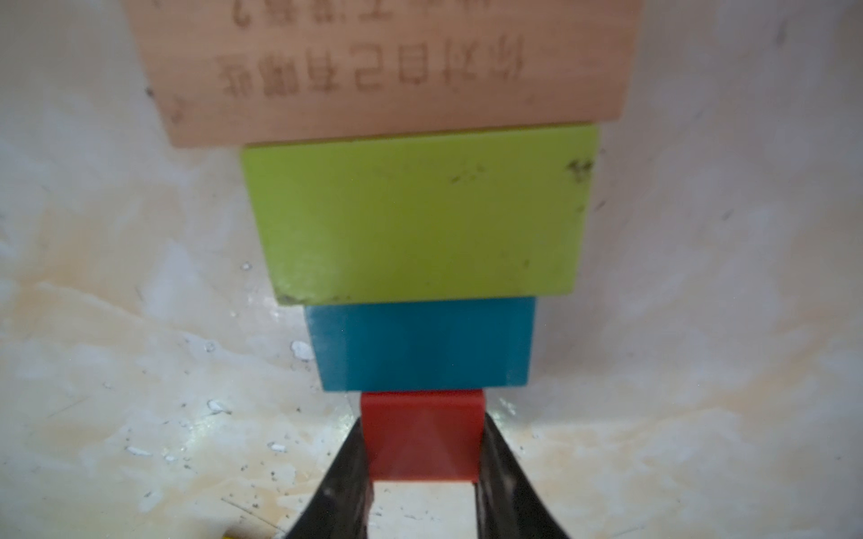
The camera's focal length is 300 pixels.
fingertip distance (the red block @ (422, 443)): 2 cm
depth of the teal block @ (420, 345): 7 cm
offset from gripper axis to the teal block @ (420, 345): 0 cm left, 4 cm up
